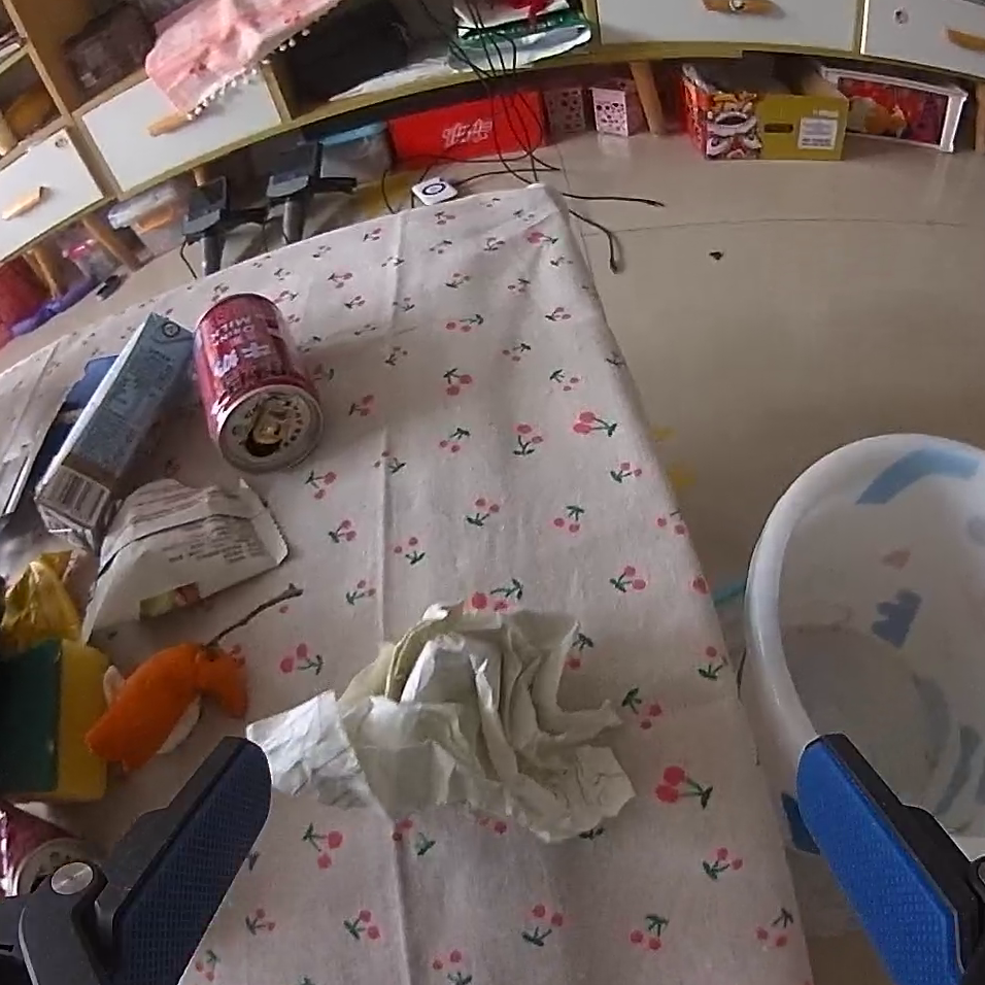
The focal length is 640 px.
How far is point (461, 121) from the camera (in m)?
0.934
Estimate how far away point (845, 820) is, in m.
0.087
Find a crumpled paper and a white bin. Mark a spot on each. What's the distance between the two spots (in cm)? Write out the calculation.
Crumpled paper: pixel (490, 722), depth ≈ 16.9 cm
White bin: pixel (945, 619), depth ≈ 31.9 cm
Difference across the image ≈ 25.4 cm
Depth difference = 31.9 − 16.9 = 15.0 cm
Total distance = √(difference across the image² + depth difference²) = √(25.4² + 15.0²) = 29.5 cm
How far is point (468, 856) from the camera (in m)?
0.183
